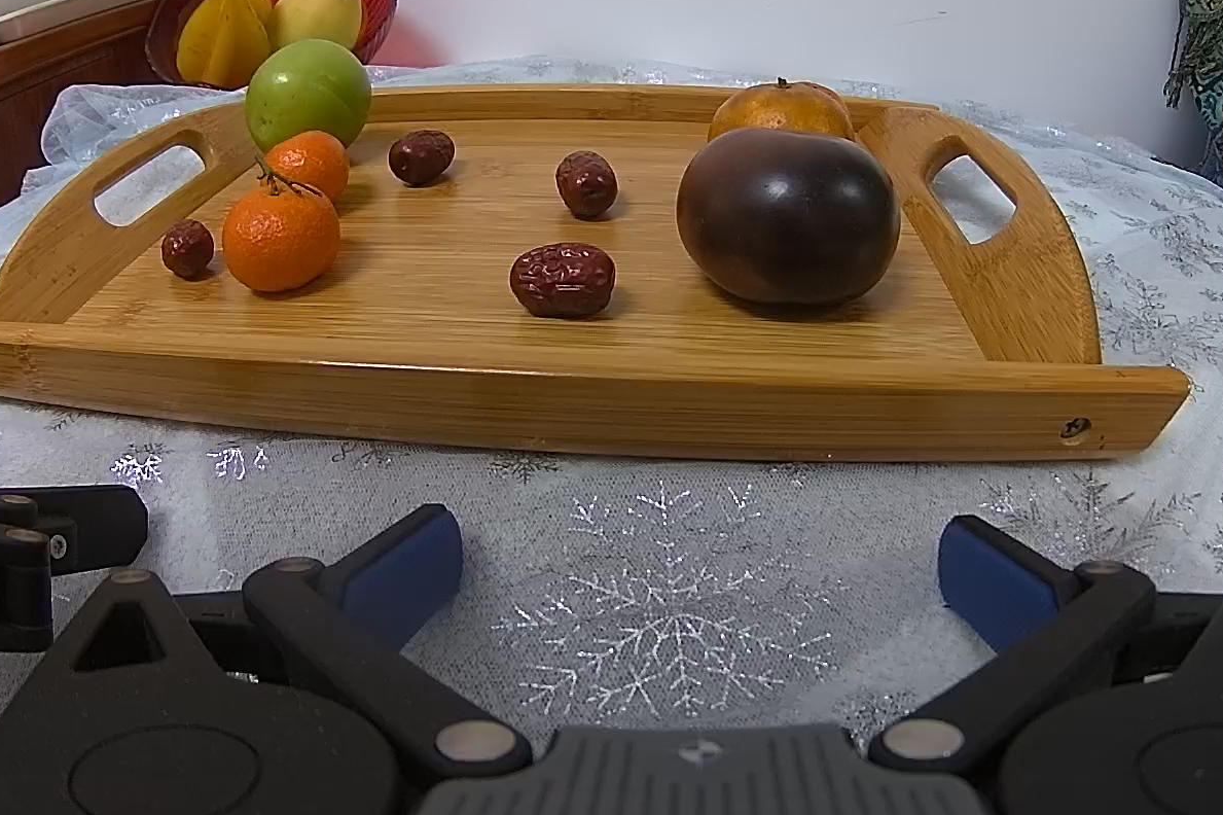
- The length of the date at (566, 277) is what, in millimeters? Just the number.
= 29
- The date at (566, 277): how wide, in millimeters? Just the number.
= 20
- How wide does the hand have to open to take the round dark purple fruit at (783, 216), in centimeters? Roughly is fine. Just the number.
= 6
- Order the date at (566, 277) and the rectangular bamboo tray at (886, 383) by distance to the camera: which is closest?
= rectangular bamboo tray
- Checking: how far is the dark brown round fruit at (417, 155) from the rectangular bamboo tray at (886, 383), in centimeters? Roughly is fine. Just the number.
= 22
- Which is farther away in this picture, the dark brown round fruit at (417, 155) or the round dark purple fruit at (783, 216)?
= dark brown round fruit
